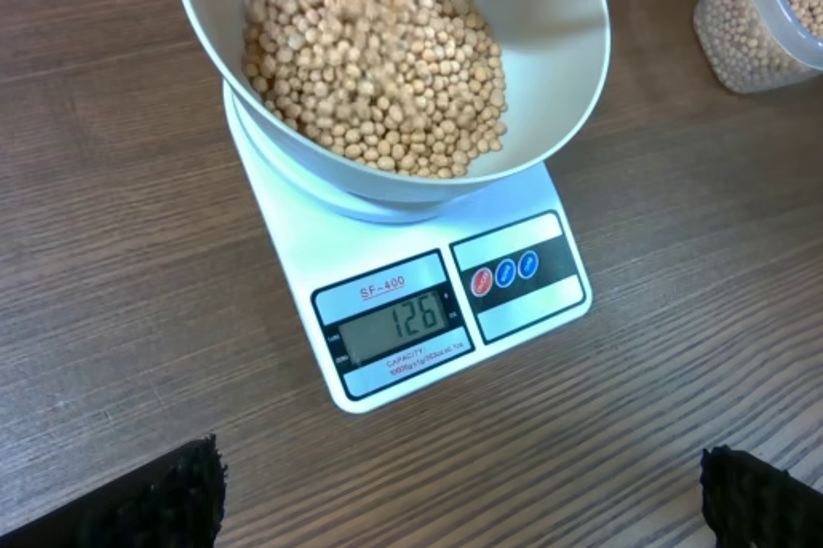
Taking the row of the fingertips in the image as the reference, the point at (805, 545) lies below it.
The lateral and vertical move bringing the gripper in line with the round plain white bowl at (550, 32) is 0.04m right and 0.07m up.
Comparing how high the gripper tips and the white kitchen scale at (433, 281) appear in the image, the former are lower.
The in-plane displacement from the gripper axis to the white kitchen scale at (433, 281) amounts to 0.02m left and 0.04m down.
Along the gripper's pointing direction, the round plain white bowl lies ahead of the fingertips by 0.21m.
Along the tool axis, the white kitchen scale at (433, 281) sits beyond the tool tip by 0.17m.
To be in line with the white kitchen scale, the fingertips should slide 0.02m left.
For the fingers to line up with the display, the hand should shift 0.04m left.
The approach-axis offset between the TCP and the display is 0.15m.
